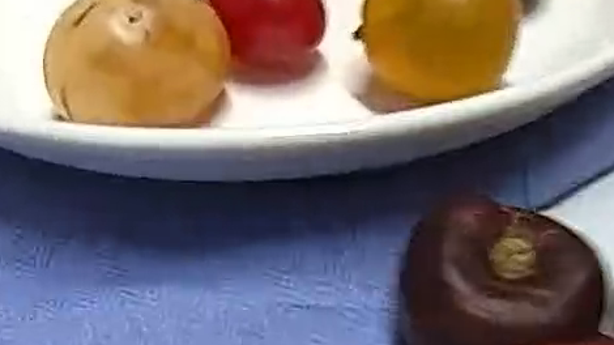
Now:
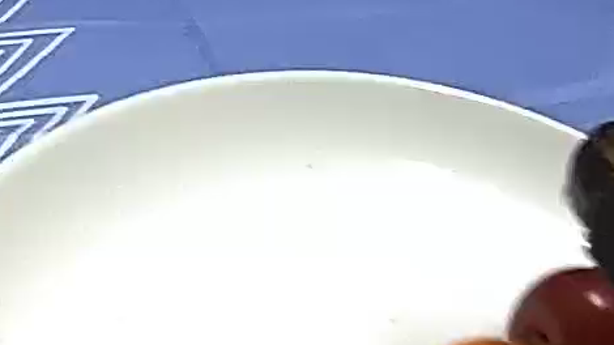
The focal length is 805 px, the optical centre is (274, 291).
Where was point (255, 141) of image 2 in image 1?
out of view
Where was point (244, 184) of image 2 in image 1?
out of view
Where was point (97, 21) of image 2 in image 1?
out of view
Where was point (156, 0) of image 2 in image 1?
out of view
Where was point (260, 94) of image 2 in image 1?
out of view
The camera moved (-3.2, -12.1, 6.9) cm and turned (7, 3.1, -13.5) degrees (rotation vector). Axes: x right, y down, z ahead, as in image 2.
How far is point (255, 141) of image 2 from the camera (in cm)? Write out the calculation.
In image 1: out of view, so can't triangulate
Depth ≈ 24.3 cm
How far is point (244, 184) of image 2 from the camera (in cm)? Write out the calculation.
In image 1: out of view, so can't triangulate
Depth ≈ 23.9 cm
